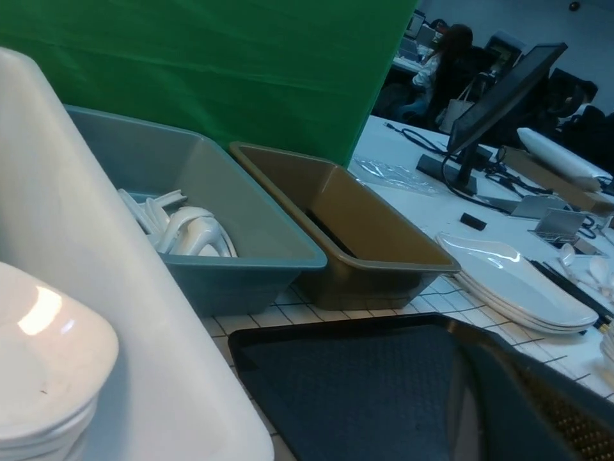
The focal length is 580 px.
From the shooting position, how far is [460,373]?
4.16 inches

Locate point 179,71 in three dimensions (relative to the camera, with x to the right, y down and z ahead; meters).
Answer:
(-0.157, -0.196, 0.710)

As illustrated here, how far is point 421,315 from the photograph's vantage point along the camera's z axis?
30.60 inches

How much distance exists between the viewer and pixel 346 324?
672mm

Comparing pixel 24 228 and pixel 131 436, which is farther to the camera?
pixel 24 228

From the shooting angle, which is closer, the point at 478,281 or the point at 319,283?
the point at 319,283

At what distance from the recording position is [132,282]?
33.9 cm

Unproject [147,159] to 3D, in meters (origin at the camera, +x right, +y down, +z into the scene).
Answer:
(-0.202, -0.090, 0.725)

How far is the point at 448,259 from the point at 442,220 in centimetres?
71.9

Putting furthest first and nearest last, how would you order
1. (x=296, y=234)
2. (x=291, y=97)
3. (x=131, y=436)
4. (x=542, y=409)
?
(x=291, y=97), (x=296, y=234), (x=131, y=436), (x=542, y=409)

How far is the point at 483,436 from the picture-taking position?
0.082m

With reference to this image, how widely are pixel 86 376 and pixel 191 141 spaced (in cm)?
47.8

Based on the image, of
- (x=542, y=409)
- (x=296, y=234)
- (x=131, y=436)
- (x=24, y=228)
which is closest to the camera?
(x=542, y=409)

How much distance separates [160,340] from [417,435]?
344mm

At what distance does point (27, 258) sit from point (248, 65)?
418mm

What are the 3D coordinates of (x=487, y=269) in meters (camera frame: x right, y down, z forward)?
(0.332, 0.073, 1.082)

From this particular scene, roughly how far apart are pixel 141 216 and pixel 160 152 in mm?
126

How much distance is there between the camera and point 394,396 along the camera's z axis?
1.971 ft

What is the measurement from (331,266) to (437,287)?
1.051 ft

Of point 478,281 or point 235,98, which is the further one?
point 478,281

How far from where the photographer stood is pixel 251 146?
2.697 feet

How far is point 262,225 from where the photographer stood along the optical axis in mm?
677

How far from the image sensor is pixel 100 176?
41.2 centimetres
